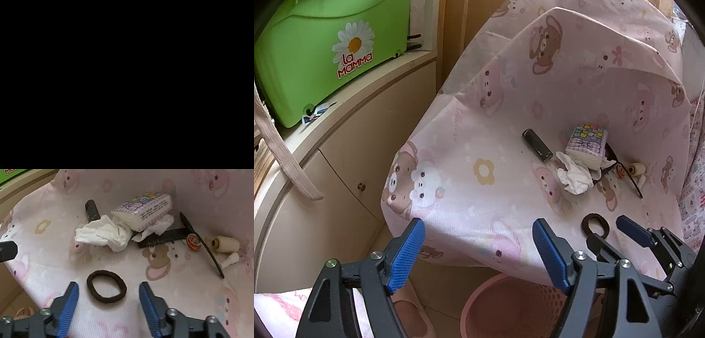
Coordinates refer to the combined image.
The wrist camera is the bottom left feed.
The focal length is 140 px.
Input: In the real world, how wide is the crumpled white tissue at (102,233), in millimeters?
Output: around 58 mm
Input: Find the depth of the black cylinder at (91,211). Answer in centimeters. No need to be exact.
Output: around 21 cm
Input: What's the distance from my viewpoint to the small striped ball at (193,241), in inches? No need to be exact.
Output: around 7 in
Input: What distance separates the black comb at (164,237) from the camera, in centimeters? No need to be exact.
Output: around 18 cm
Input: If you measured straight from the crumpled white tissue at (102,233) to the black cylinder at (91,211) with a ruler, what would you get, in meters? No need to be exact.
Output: around 0.07 m
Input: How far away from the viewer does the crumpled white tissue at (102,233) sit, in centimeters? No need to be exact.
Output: around 16 cm
